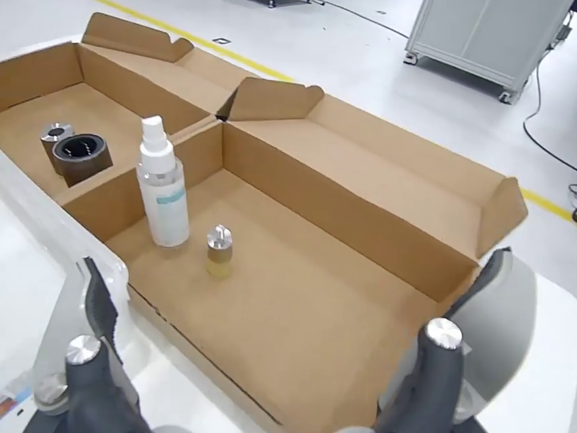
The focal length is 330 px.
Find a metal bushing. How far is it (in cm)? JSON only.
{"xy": [81, 156], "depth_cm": 34.5}
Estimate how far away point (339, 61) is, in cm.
238.7
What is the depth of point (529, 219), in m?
1.427
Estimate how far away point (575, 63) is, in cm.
326.5
